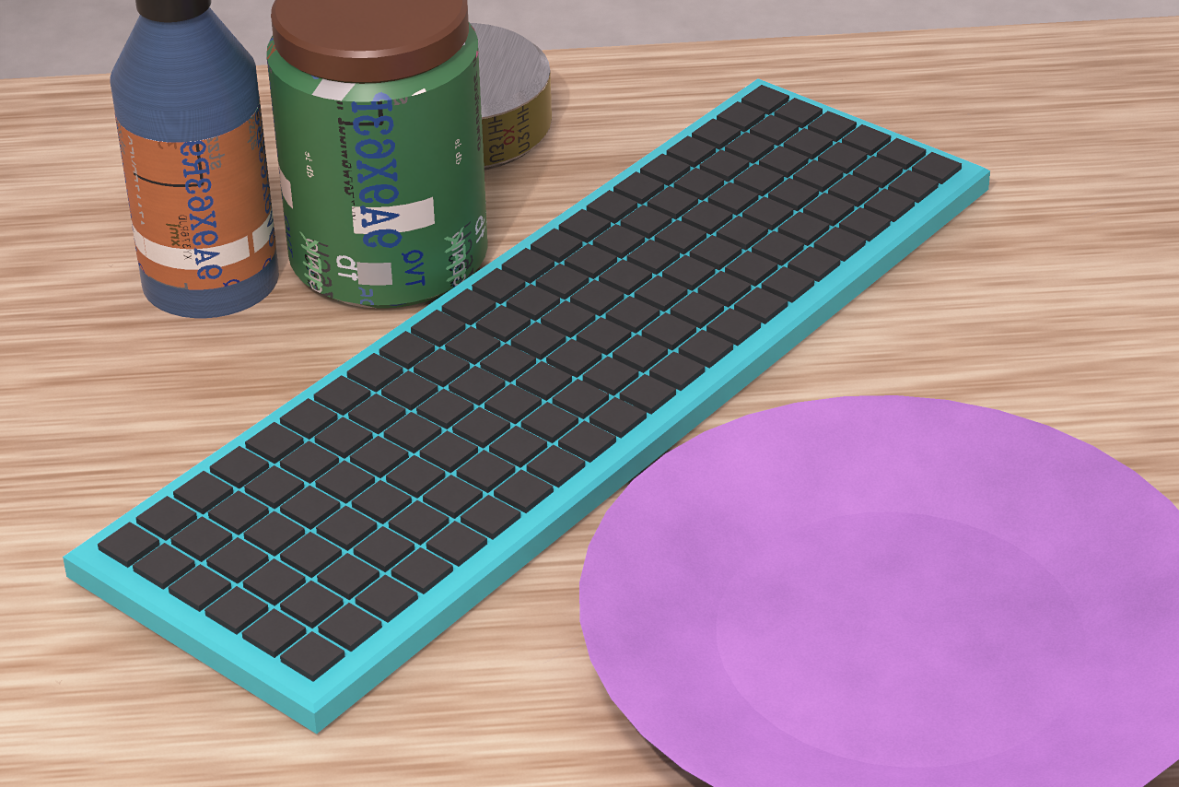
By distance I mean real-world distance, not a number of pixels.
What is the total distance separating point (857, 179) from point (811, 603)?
26.4 centimetres

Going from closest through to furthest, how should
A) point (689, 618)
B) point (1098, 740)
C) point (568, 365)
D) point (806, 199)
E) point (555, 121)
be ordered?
point (1098, 740) < point (689, 618) < point (568, 365) < point (806, 199) < point (555, 121)

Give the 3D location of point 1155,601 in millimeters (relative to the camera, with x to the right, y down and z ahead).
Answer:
(203, 74, 889)

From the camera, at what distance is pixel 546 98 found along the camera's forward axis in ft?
3.767

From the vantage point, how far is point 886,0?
2643 millimetres

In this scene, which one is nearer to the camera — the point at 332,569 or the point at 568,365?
the point at 332,569

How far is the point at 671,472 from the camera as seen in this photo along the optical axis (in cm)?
93.9

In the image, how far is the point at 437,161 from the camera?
101.7 centimetres

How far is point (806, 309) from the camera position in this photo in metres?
1.030

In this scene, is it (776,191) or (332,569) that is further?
(776,191)

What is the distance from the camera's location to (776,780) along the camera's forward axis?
0.821m

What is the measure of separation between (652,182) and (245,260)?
0.610ft

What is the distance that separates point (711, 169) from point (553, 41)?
4.924 ft

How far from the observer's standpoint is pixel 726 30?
259.7cm

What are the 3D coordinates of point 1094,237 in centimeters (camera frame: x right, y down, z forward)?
(22.3, -6.9, 109.3)

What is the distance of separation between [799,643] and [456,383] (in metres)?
0.188

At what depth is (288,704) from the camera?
2.826 feet
